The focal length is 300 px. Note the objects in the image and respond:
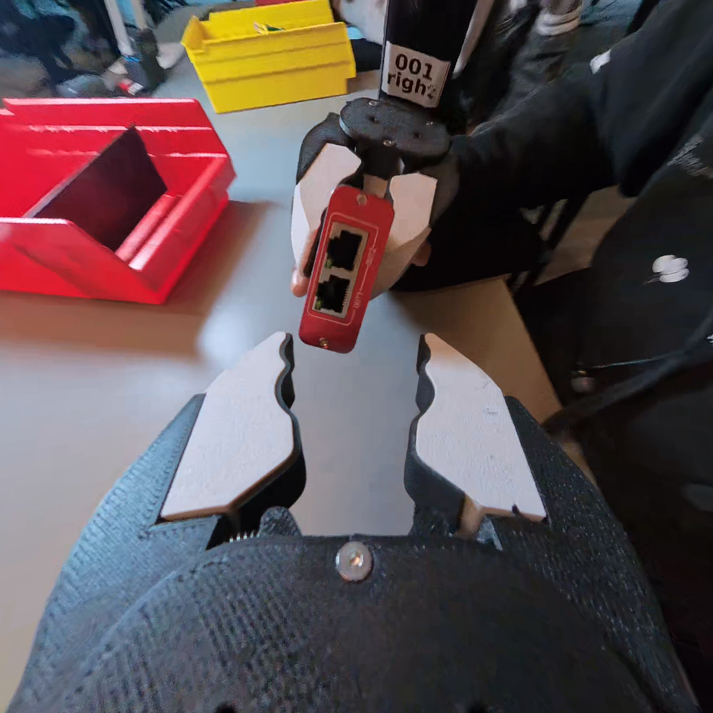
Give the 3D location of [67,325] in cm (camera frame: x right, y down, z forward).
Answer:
(-29.3, -3.1, 30.3)

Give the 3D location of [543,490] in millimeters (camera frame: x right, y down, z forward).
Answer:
(41, 29, 65)

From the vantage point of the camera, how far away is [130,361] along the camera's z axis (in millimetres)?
274

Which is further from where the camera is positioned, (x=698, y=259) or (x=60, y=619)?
(x=698, y=259)

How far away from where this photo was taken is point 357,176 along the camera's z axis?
6.73 inches

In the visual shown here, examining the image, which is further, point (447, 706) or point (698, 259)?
point (698, 259)

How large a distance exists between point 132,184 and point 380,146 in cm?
33.5

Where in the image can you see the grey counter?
[116, 386]

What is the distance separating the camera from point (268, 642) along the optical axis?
0.041 metres

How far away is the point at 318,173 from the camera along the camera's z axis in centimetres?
16.6

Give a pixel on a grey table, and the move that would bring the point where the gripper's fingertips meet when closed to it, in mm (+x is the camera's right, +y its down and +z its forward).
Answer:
(96, 405), offset (-220, 50, 109)

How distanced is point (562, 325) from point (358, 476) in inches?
7.89

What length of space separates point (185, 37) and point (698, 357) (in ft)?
2.711

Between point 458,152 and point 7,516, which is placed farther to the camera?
point 458,152

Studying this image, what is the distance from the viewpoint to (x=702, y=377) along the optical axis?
160 millimetres

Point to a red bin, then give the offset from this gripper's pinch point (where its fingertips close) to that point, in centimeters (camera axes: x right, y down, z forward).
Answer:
(116,200), offset (-27.1, -16.7, 19.3)

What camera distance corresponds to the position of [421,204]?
0.169 m

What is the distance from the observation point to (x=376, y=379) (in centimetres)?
24.8

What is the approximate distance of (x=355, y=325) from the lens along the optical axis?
4.66 inches

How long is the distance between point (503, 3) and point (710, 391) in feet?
2.992
